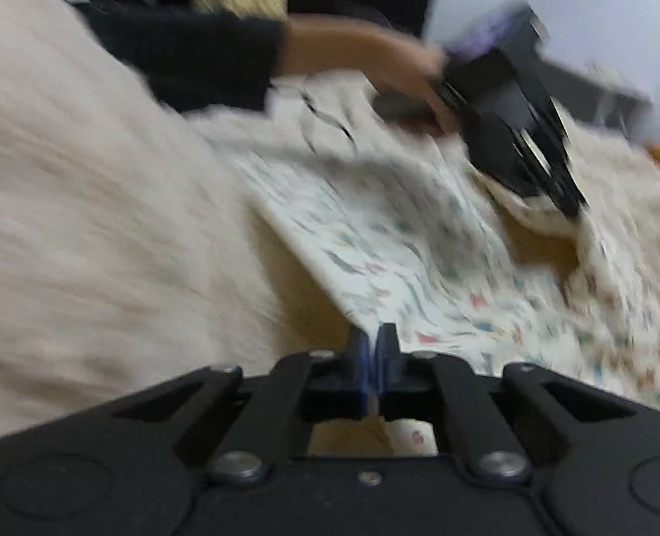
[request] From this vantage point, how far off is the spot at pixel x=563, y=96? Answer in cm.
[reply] About 208.5 cm.
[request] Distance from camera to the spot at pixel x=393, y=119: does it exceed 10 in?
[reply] Yes.
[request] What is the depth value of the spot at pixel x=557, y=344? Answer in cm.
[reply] About 30.1 cm.
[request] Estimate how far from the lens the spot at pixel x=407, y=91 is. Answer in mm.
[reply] About 383 mm.
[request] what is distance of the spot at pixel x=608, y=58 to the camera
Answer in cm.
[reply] About 194.1 cm.
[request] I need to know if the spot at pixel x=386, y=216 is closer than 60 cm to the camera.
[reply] Yes.
